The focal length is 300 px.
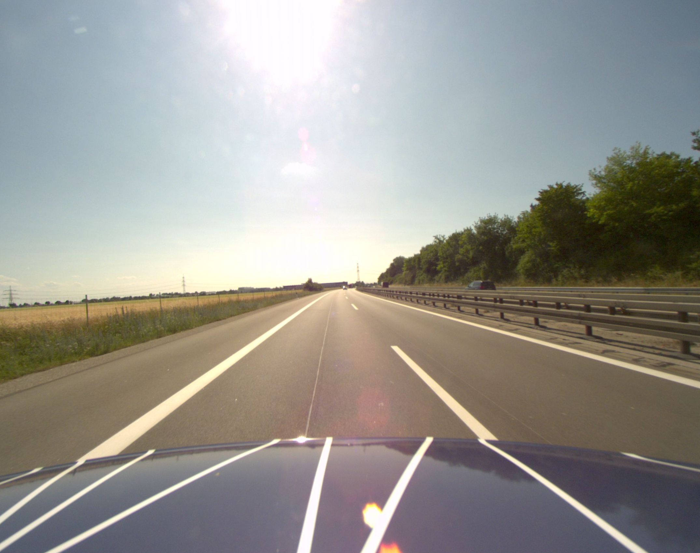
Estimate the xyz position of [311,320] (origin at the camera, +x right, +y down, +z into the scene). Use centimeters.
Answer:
(-195, 217, 1432)

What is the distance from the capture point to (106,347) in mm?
7471

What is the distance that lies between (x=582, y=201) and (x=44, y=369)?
1689 inches

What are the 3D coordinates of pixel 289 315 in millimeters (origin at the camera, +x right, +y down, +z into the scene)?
(-3654, 2318, 17043)

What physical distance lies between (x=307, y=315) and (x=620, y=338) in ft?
42.2

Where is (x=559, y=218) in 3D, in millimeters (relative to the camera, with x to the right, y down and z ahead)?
(22303, -6102, 33962)

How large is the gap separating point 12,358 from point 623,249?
39337mm

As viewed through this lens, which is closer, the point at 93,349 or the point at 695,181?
the point at 93,349

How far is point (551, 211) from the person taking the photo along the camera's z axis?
34378 mm

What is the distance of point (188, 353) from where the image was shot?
7.37 m

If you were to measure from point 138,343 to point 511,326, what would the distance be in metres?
12.7

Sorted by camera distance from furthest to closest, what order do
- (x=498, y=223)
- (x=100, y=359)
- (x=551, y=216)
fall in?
1. (x=498, y=223)
2. (x=551, y=216)
3. (x=100, y=359)

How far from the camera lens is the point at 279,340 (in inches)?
367

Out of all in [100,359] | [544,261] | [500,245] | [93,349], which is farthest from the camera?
[500,245]

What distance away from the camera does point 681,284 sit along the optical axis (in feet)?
72.3

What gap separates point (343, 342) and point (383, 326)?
3.72 meters

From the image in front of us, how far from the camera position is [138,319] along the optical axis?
11514 millimetres

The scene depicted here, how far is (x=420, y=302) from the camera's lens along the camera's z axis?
25.5m

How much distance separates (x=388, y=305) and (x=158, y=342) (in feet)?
54.3

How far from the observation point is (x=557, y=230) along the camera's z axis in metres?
34.6

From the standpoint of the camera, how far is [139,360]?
6.75m

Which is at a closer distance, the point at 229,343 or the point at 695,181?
the point at 229,343

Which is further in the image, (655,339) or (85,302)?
(85,302)
